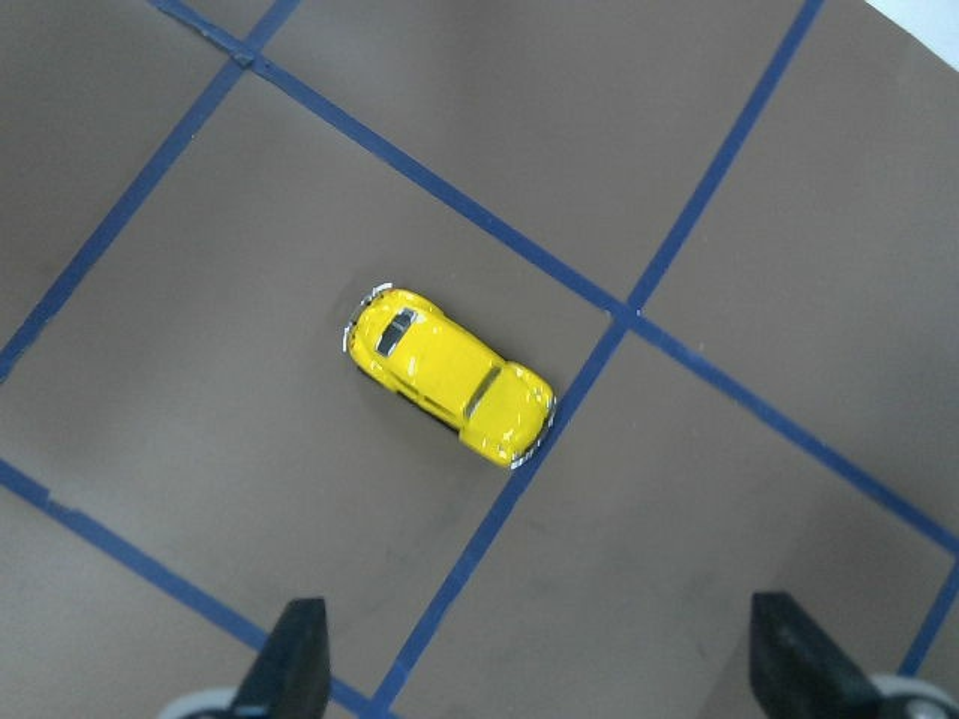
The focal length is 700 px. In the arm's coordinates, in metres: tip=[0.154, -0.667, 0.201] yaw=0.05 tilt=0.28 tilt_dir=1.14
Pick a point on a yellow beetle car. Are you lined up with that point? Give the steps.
Yellow beetle car: at (400, 337)
Going straight down, the gripper lands at: (455, 526)
Error right in the picture ≈ -0.029 m
Error up in the picture ≈ 0.091 m
Picture right, in the arm's axes = (cos(yaw), sin(yaw)) = (cos(0.05), sin(0.05)) = (0.999, 0.050)
Picture up, in the arm's axes = (-sin(yaw), cos(yaw)) = (-0.050, 0.999)
Move = error right × picture right + error up × picture up = -0.029 × (0.999, 0.050) + 0.091 × (-0.050, 0.999) = (-0.034, 0.089) m
New position = tip + move = (0.154, -0.667) + (-0.034, 0.089) = (0.120, -0.578) m
Distance to move = √((-0.034)² + 0.089²) = 0.095 m
Lined up (within 0.02 m)? 0.095 ≥ 0.02, so no
